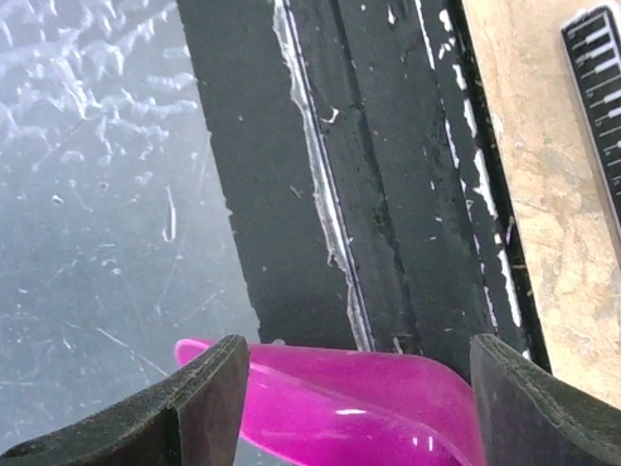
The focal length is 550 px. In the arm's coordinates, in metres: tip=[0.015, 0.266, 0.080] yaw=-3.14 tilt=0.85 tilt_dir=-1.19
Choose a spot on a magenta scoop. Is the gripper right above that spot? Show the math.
Magenta scoop: pixel (352, 427)
Where the gripper would land: (428, 307)
Error right in the picture ≈ -0.025 m
Error up in the picture ≈ -0.046 m
Picture right, in the arm's axes = (cos(yaw), sin(yaw)) = (cos(-3.14), sin(-3.14)) = (-1.000, -0.002)
Picture up, in the arm's axes = (-sin(yaw), cos(yaw)) = (0.002, -1.000)
Move = error right × picture right + error up × picture up = -0.025 × (-1.000, -0.002) + (-0.046) × (0.002, -1.000) = (0.025, 0.046) m
Goal = tip + move = (0.015, 0.266) + (0.025, 0.046) = (0.040, 0.312) m
Distance to move = √(0.025² + 0.046²) = 0.052 m
Lined up (within 0.02 m)? 0.052 ≥ 0.02, so no
